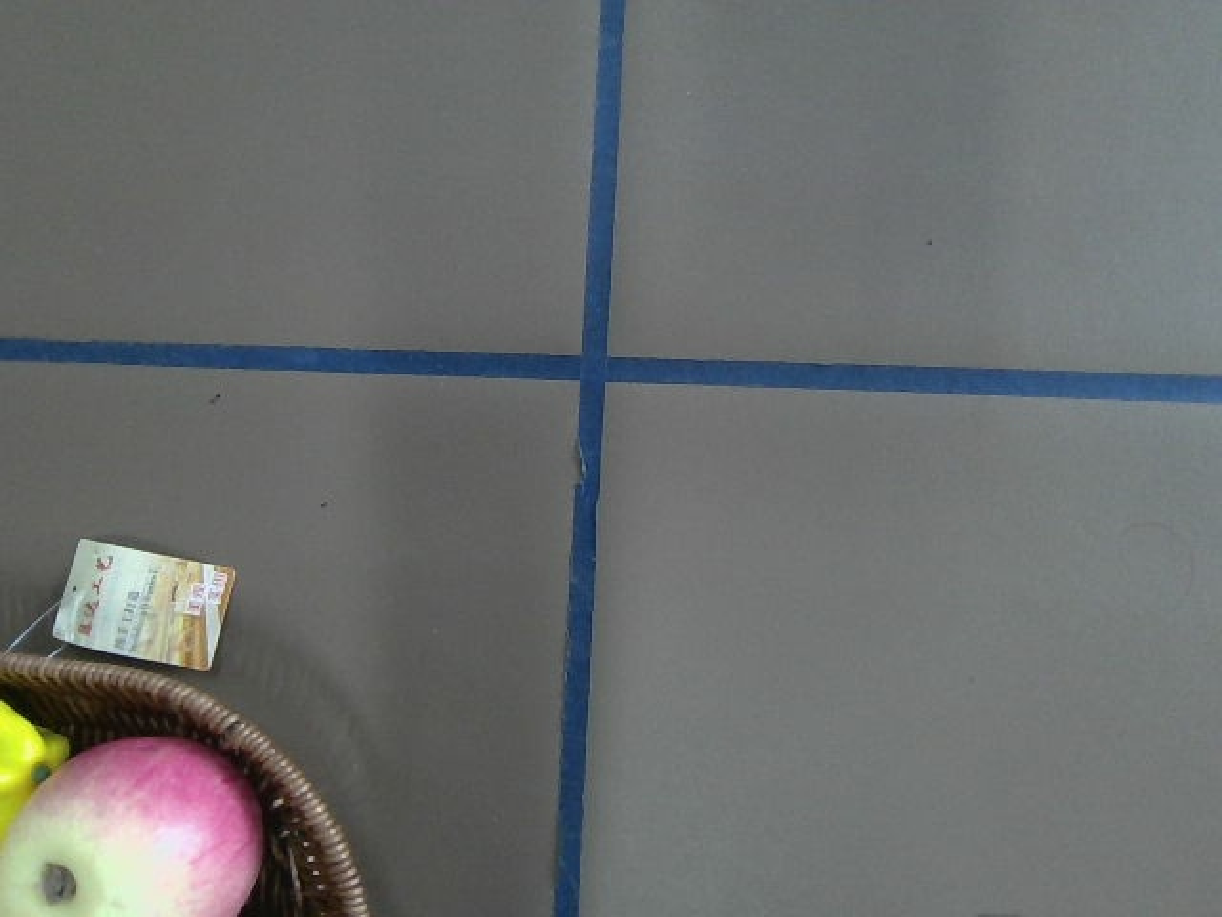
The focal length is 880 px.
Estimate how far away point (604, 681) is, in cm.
34.8
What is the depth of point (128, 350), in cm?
37.3
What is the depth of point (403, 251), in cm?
36.0
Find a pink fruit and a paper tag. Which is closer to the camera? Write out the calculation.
Pink fruit: at (146, 826), depth ≈ 29.1 cm
Paper tag: at (134, 602), depth ≈ 36.0 cm
Comparison: 29.1 < 36.0
Closer to the camera: pink fruit
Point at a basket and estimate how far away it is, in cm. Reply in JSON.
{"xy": [96, 702], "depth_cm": 33.8}
